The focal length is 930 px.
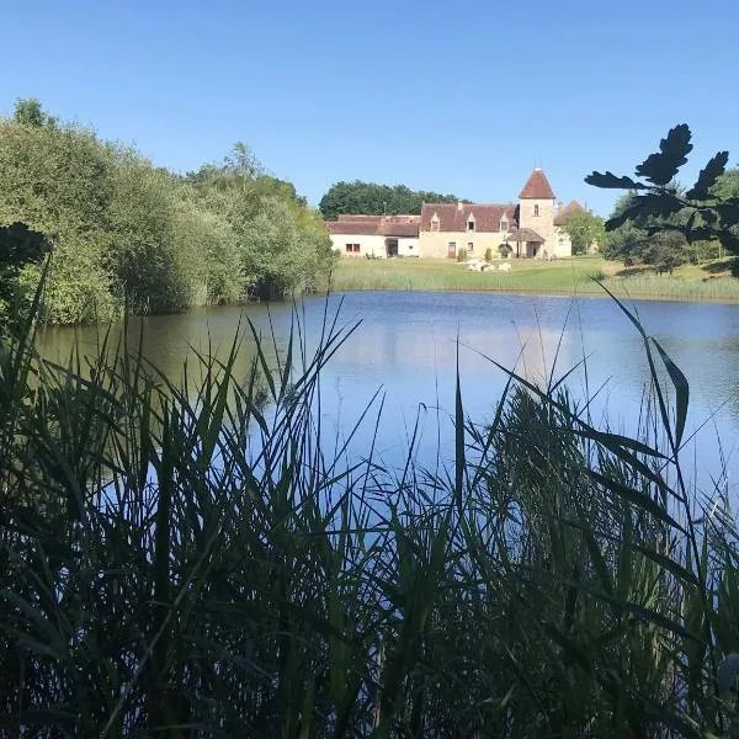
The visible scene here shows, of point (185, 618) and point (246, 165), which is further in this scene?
point (246, 165)

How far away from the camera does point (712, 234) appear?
1.32m

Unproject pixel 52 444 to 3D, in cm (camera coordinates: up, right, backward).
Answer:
(-12, -50, -145)

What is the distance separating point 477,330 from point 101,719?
14.7 m

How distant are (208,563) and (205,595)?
119 mm

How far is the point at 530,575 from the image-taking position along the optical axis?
1.86 m

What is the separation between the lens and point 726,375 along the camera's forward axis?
10.3 meters

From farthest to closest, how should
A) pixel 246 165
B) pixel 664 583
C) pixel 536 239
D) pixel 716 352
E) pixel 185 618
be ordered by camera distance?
pixel 536 239 → pixel 246 165 → pixel 716 352 → pixel 664 583 → pixel 185 618

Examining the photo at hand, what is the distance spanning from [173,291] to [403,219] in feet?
154

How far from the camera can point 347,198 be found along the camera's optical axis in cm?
7994

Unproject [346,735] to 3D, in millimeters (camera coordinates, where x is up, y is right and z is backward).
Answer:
(-597, -37, -1508)

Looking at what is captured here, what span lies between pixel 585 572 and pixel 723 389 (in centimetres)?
760

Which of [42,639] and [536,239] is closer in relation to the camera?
[42,639]

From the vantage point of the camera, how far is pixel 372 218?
64688mm

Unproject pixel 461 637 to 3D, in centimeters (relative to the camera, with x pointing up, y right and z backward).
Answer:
(-51, 17, -176)

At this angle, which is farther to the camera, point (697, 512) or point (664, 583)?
point (697, 512)

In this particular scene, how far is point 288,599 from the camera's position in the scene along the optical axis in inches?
60.9

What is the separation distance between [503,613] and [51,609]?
77 centimetres

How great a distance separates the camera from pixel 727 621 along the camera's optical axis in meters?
1.49

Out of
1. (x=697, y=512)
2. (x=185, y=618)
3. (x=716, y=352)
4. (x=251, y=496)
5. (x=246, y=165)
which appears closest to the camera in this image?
(x=185, y=618)

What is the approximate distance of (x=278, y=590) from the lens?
151 cm

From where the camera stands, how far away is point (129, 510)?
1.73 meters

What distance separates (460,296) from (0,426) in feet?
83.0
